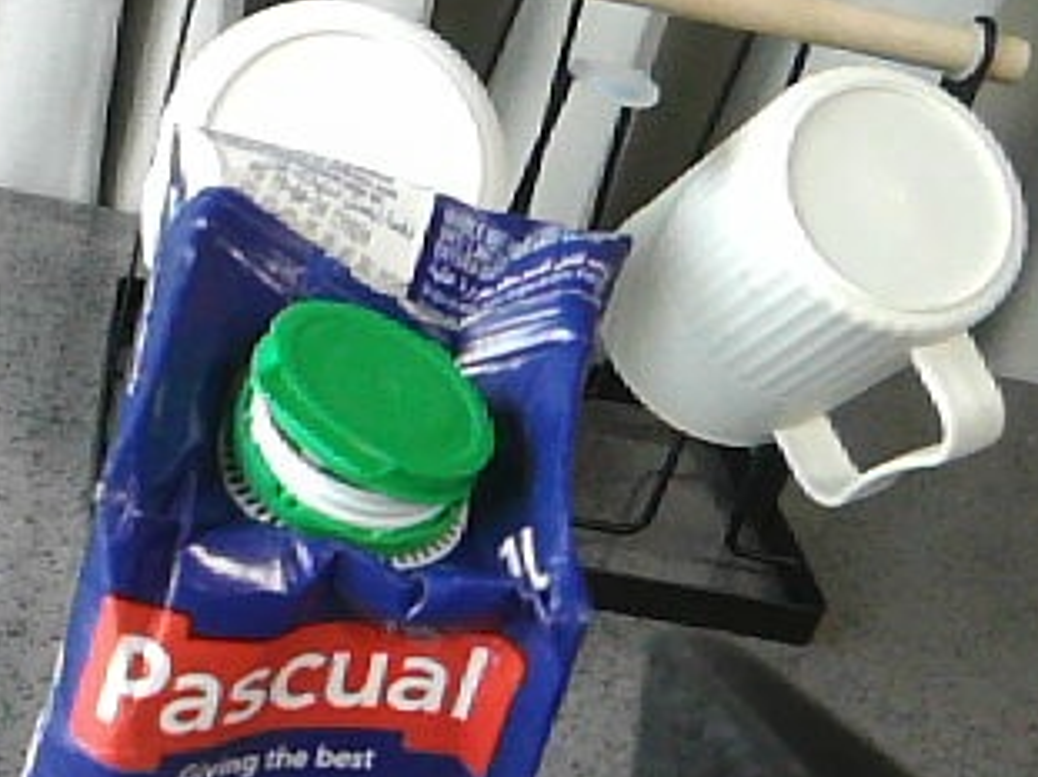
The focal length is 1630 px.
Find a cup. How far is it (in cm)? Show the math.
Location: (826, 258)
Edges: (689, 432), (1007, 167)
Apparent size = √((1007 − 689)² + (432 − 167)²) = 414 px
Physical size ≈ 11.3 cm
Distance = focal length × physical size ÷ apparent size = 1630 × 11.3 ÷ 414 = 44.5 cm
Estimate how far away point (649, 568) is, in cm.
51.2
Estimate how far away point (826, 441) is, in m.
0.478
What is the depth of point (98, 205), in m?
0.660
